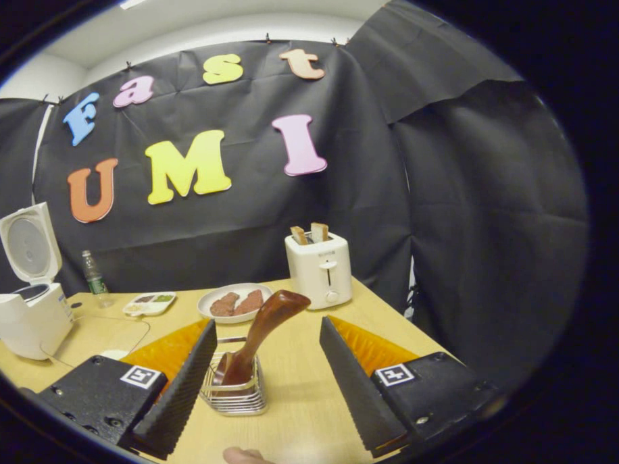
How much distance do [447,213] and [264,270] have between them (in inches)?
29.53

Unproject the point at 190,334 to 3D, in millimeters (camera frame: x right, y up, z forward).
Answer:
(-72, -75, 107)

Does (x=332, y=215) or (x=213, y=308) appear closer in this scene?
(x=213, y=308)

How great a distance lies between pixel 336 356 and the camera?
11.3 cm

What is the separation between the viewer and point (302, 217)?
2.748 ft

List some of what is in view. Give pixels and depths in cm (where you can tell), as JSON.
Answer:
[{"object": "wire chopstick holder", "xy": [234, 394]}, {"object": "small divided tray", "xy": [151, 302], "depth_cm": 49.9}, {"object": "brown wooden spoon", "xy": [263, 326]}, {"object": "white toaster", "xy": [319, 269], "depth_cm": 44.5}, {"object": "bottle", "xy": [96, 277], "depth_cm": 42.6}, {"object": "cooker", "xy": [27, 320]}]

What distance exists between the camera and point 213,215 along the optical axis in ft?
2.491

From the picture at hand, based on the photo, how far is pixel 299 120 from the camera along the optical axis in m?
0.794

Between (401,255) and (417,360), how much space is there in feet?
3.007

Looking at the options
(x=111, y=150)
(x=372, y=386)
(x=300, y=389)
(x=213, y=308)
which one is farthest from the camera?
(x=111, y=150)

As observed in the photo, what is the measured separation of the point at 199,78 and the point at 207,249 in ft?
3.134

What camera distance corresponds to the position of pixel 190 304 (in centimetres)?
51.6

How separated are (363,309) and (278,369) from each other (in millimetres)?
239

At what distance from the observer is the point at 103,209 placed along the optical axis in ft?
1.994

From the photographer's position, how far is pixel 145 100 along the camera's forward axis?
2.040 feet

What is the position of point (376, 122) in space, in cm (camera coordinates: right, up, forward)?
(32.9, 55.1, 83.4)

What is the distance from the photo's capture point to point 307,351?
0.319m

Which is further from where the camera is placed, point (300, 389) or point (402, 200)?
point (402, 200)
